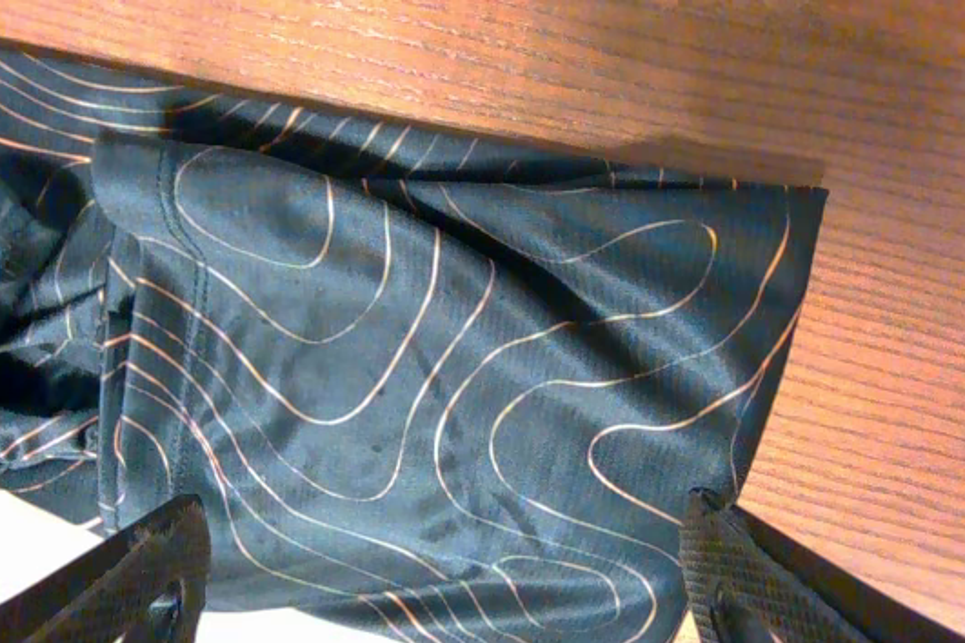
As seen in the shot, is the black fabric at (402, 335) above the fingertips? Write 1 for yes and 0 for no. 1
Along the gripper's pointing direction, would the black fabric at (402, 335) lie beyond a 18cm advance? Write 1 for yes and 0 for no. 0
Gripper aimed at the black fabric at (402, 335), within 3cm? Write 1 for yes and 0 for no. 1
